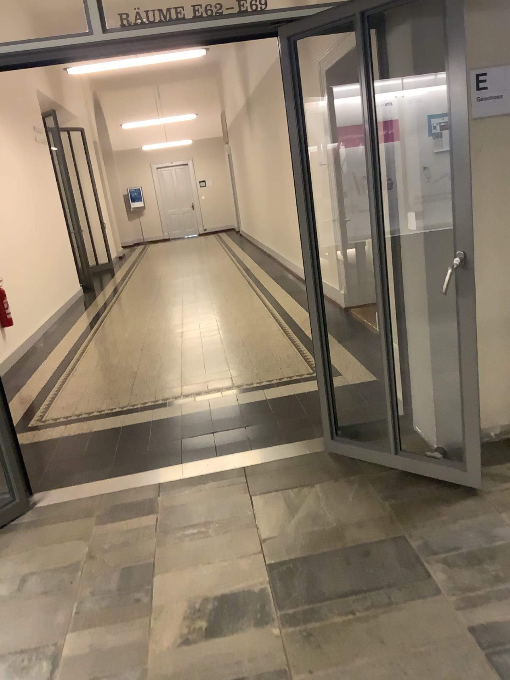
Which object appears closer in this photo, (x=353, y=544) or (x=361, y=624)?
(x=361, y=624)

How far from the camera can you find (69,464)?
11.0 feet

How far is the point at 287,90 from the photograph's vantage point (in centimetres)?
261

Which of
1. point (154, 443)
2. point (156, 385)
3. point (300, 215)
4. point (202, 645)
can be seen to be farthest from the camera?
point (156, 385)

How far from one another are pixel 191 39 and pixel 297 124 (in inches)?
23.9

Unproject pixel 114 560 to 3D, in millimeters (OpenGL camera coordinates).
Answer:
(-594, -971, -2412)

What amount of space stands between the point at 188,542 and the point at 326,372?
3.92ft

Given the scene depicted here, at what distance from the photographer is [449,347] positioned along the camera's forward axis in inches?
105

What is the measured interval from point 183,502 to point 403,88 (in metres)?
2.24

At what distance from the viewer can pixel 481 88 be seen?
256cm

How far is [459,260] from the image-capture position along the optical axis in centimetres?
228

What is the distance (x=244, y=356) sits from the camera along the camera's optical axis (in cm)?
481

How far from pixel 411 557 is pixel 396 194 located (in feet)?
5.29

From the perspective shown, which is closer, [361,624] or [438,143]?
[361,624]

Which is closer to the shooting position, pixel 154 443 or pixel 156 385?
pixel 154 443

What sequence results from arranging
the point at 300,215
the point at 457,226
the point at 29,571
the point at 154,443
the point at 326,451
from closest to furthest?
the point at 457,226 < the point at 29,571 < the point at 300,215 < the point at 326,451 < the point at 154,443

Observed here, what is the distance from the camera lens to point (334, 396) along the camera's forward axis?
369 centimetres

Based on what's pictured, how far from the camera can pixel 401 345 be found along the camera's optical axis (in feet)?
10.1

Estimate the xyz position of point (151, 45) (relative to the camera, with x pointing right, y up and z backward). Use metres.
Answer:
(-0.47, 1.31, -2.57)

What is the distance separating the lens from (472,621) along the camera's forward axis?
184cm

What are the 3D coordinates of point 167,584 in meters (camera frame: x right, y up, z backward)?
(-0.34, -0.98, -2.21)

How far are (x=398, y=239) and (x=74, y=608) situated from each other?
213cm

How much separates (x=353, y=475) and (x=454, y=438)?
1.70ft
